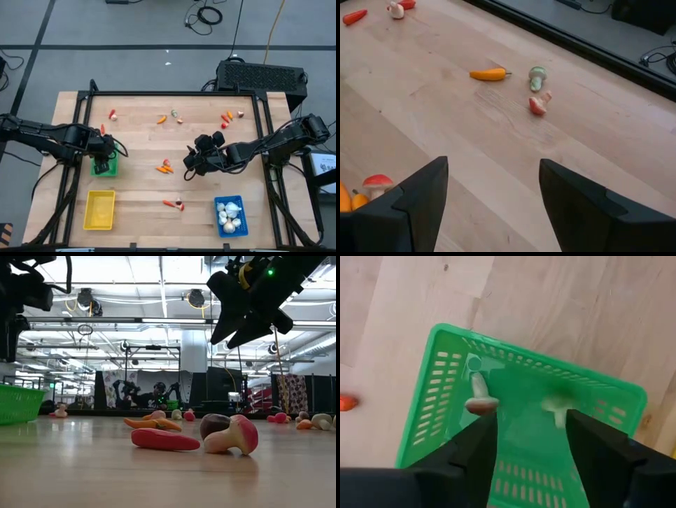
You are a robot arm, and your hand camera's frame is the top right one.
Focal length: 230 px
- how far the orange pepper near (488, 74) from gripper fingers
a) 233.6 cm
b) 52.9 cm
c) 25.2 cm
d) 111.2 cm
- c
